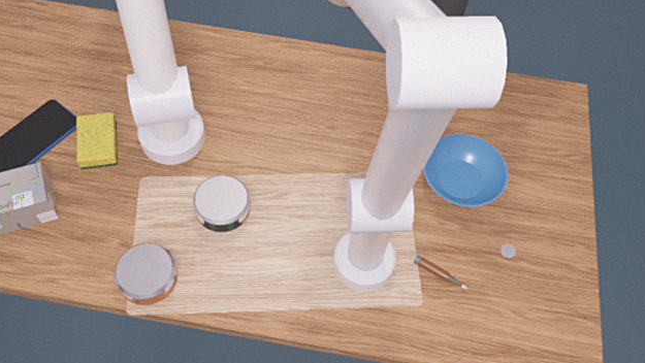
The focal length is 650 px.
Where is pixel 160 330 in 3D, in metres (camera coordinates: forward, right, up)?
(1.761, -0.443, -0.408)

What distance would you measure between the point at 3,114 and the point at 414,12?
2.734 ft

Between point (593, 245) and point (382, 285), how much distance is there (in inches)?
13.32

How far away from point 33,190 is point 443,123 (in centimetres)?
65.9

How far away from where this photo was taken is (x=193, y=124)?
3.381 ft

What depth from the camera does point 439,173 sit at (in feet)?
3.42

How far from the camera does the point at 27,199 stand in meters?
0.92

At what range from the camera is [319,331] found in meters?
0.91

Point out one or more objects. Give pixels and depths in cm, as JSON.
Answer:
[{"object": "phone", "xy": [28, 138], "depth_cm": 103.3}, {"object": "marker", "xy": [437, 270], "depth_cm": 94.7}, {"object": "can", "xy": [222, 203], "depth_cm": 96.1}]

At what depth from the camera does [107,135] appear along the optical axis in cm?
102.3

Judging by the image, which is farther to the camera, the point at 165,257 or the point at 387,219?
the point at 165,257

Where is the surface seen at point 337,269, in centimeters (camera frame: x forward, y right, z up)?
(92.7, 2.2, -12.7)

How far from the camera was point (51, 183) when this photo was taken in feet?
3.26

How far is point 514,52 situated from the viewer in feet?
7.66

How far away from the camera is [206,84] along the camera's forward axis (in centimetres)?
111.6

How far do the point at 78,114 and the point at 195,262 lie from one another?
34.1cm
